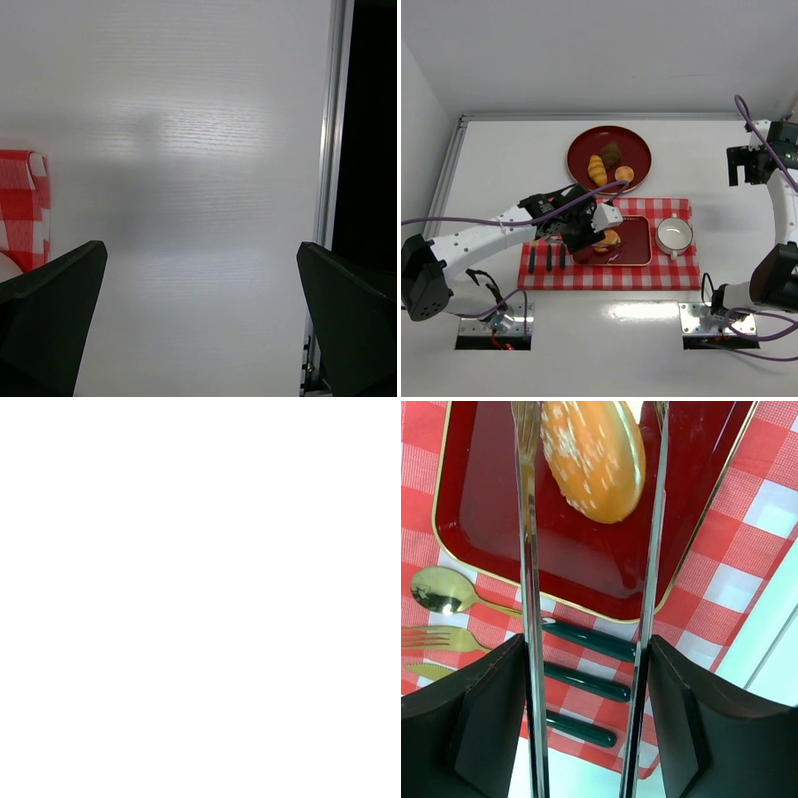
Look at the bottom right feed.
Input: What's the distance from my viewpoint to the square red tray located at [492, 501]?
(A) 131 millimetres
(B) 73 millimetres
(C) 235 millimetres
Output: (C)
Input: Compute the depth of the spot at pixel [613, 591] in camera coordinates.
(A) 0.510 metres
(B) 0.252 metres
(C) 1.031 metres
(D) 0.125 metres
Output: (B)
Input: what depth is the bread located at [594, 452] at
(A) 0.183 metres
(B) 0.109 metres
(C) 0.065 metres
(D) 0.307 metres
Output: (A)
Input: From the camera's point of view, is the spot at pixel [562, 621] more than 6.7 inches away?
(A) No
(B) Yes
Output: (B)
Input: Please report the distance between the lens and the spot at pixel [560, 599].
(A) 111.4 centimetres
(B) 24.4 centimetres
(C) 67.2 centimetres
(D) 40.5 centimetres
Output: (B)
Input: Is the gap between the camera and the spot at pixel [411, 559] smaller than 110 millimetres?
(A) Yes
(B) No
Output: (B)
